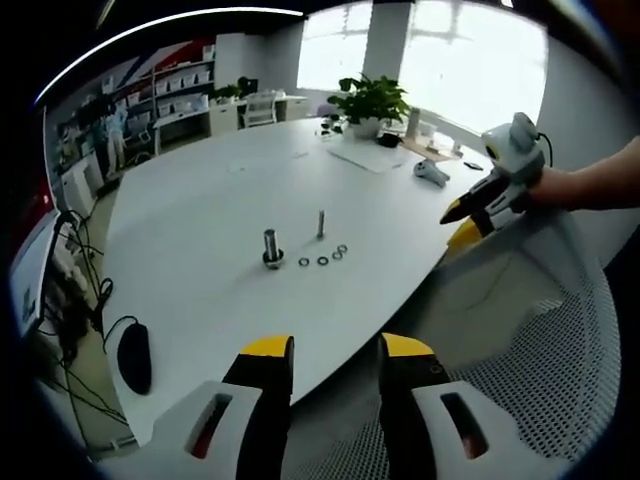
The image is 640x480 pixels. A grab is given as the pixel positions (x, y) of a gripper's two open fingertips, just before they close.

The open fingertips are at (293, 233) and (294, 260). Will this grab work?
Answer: No

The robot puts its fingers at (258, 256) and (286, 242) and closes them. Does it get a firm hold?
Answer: Yes

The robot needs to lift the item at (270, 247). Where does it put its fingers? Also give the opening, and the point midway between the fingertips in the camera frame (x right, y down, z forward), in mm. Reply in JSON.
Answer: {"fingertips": [[258, 254], [283, 240]], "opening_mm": 49, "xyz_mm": [-94, 10, 331]}

